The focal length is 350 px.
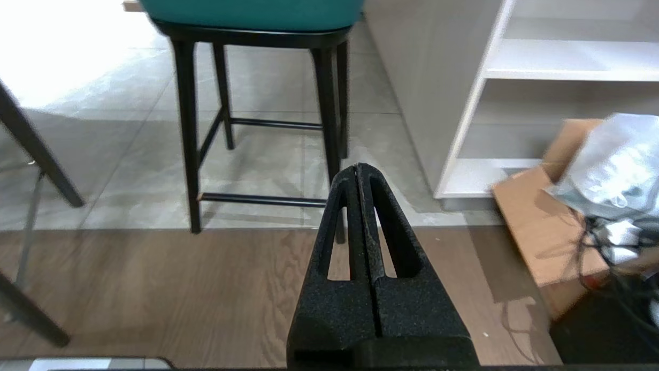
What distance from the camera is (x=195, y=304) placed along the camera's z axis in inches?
31.39

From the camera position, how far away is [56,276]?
32.76 inches

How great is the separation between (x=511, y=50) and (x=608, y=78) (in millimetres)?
201

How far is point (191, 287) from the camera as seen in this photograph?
0.83 m

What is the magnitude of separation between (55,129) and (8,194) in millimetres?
338

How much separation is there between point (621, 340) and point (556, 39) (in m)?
0.67

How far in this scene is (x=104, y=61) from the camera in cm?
166.2

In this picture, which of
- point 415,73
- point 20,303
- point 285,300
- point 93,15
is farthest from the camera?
point 93,15

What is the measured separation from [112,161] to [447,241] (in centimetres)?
109.6

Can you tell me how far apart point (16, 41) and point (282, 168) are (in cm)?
171.6

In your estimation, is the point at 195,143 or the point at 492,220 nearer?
the point at 195,143

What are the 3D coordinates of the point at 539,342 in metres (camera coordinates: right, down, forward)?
(0.473, 0.352, 0.765)

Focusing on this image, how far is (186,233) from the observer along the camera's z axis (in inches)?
37.17

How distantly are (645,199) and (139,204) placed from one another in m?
1.25

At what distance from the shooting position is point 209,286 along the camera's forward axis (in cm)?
83.2

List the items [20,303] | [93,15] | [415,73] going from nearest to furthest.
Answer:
[20,303] → [415,73] → [93,15]

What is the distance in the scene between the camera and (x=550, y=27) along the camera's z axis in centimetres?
89.6

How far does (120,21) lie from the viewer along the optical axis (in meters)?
2.03

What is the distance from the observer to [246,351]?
2.382 ft

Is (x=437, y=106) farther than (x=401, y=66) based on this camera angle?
No

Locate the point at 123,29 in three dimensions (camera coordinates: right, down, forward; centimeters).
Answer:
(-117.6, -89.0, 195.6)

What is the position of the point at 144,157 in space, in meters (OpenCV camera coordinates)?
(-0.629, -0.096, 1.164)
